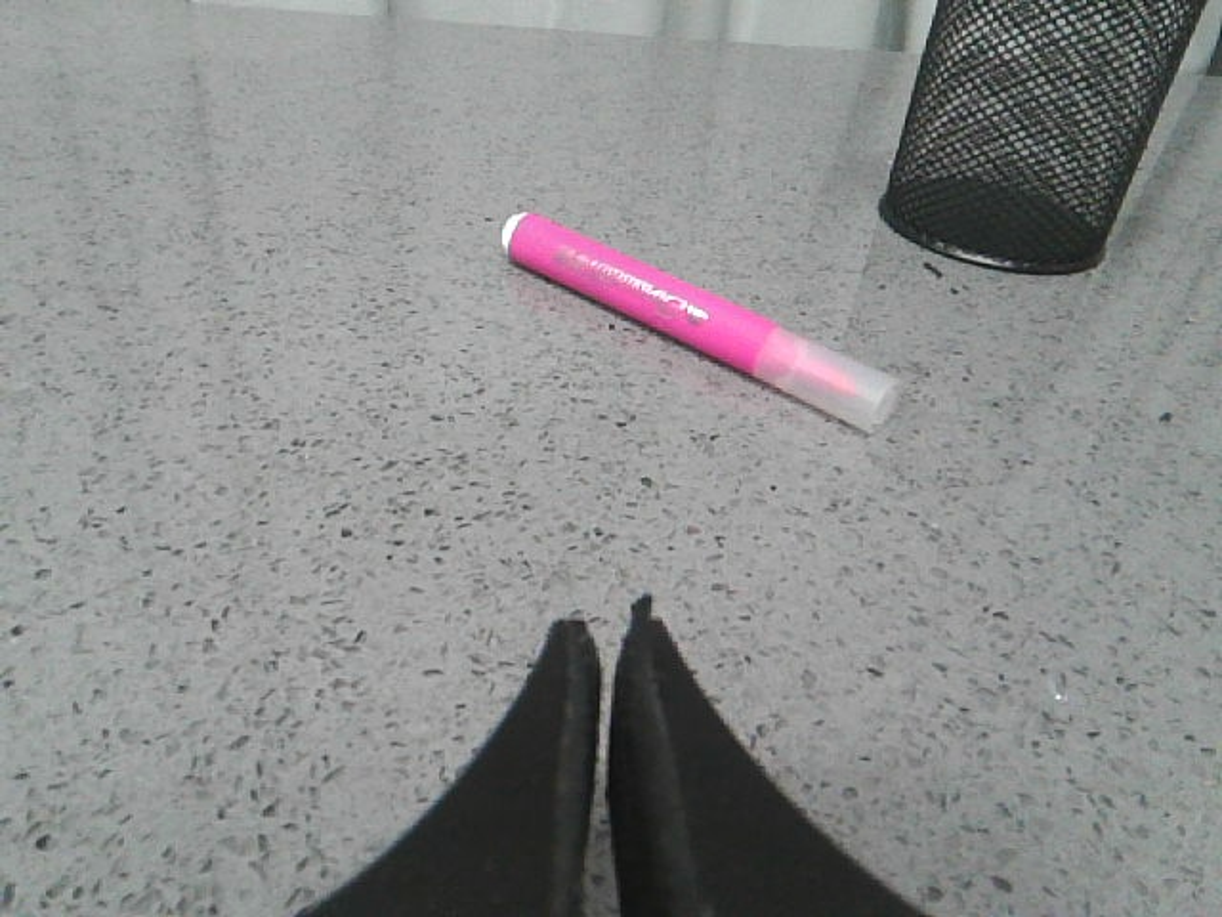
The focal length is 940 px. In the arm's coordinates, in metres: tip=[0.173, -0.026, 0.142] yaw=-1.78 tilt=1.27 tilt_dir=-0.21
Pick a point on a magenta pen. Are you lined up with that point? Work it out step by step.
Magenta pen: at (692, 318)
Where the gripper would land, going straight down: (598, 859)
Error right in the image ~ 0.024 m
Error up in the image ~ 0.152 m
Image right, in the arm's axes = (cos(yaw), sin(yaw)) = (cos(-1.78), sin(-1.78)) = (-0.208, -0.978)
Image up, in the arm's axes = (-sin(yaw), cos(yaw)) = (0.978, -0.208)
Move = error right * image right + error up * image up = 0.024 * (-0.208, -0.978) + 0.152 * (0.978, -0.208) = (0.144, -0.055) m
Target = tip + move = (0.173, -0.026) + (0.144, -0.055) = (0.317, -0.081) m
Length of the move = sqrt(0.144**2 + (-0.055)**2) = 0.154 m
Lined up (within 0.02 m)? 0.154 >= 0.02, so no
